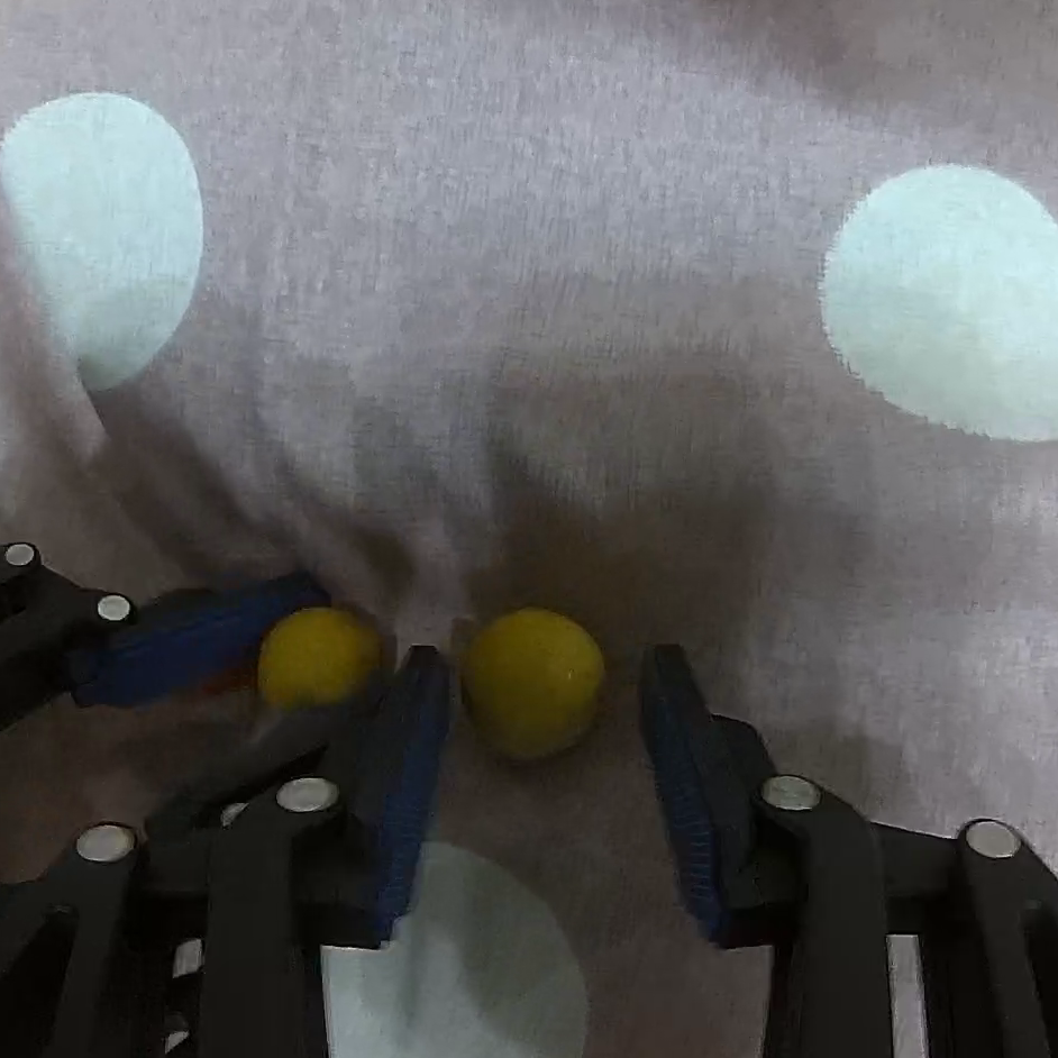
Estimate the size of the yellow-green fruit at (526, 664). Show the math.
True span ≈ 2.5 cm
Opposite edges: (505, 616), (564, 748)
Span in the image = √((564 - 505)² + (748 - 616)²) = 145 px
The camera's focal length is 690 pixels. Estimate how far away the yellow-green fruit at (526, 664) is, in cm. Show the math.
Depth = focal length · true span / span in the image = 690 · 2.5 / 145 = 11.9 cm
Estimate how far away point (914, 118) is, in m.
0.114
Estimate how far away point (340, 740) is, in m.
0.089
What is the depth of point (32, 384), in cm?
14.3
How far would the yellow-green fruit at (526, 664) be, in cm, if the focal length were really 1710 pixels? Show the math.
Depth = focal length · true span / span in the image = 1710 · 2.5 / 145 = 29.5 cm
